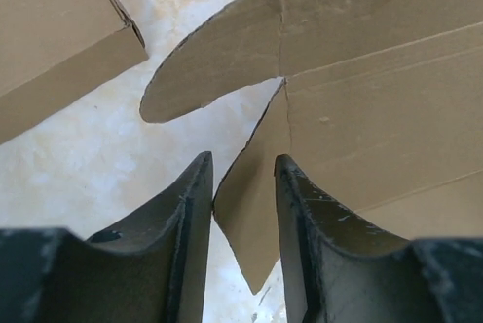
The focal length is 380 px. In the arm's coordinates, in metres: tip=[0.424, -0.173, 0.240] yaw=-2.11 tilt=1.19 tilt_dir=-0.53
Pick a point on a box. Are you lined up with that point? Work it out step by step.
Box: pixel (30, 31)
Spot straight below the gripper: (255, 210)
Gap right in the image ~ -0.196 m
Gap up in the image ~ 0.145 m
Image right, in the arm's axes = (cos(yaw), sin(yaw)) = (cos(-2.11), sin(-2.11)) = (-0.513, -0.858)
Image up, in the arm's axes = (-sin(yaw), cos(yaw)) = (0.858, -0.513)
Move = gap right * image right + gap up * image up = -0.196 * (-0.513, -0.858) + 0.145 * (0.858, -0.513) = (0.225, 0.094) m
Target = tip + move = (0.424, -0.173) + (0.225, 0.094) = (0.649, -0.079) m
Length of the move = sqrt(0.225**2 + 0.094**2) = 0.244 m
Lined up (within 0.02 m)? 0.244 >= 0.02, so no
